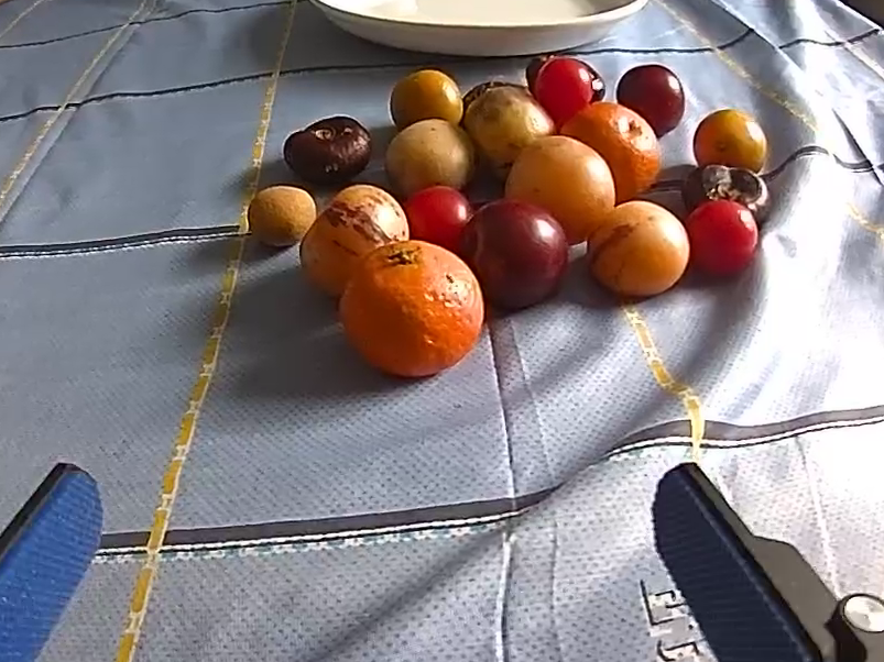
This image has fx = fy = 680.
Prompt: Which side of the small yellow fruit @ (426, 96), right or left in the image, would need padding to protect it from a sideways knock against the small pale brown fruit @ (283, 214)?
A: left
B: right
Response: A

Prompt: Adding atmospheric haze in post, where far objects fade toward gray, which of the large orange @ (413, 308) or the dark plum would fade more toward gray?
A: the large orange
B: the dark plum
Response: B

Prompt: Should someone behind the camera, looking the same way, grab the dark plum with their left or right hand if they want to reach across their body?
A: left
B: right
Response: A

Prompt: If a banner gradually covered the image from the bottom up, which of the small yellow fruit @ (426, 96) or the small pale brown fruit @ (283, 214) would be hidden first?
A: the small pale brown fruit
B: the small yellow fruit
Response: A

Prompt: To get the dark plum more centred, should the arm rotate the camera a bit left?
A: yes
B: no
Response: B

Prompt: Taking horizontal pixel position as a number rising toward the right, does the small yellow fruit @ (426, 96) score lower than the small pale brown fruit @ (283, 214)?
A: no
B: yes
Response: A

